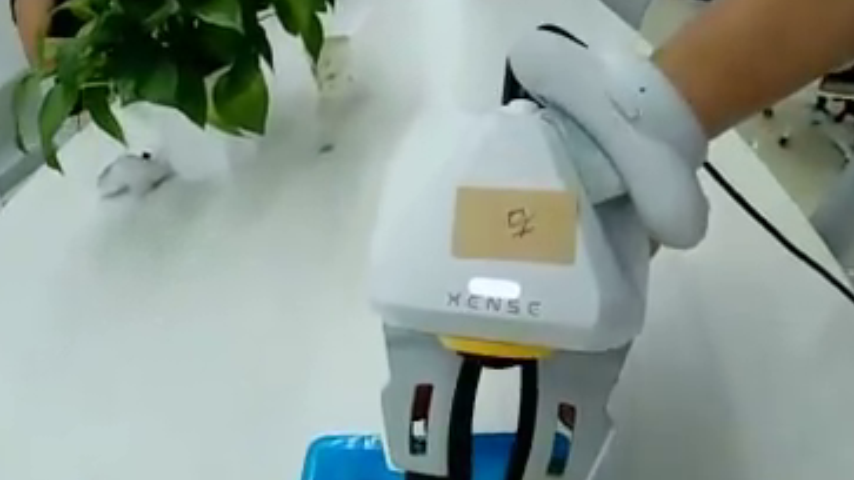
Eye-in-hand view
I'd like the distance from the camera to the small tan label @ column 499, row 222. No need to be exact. approx. 0.10 meters
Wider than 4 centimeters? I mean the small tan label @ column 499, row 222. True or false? false
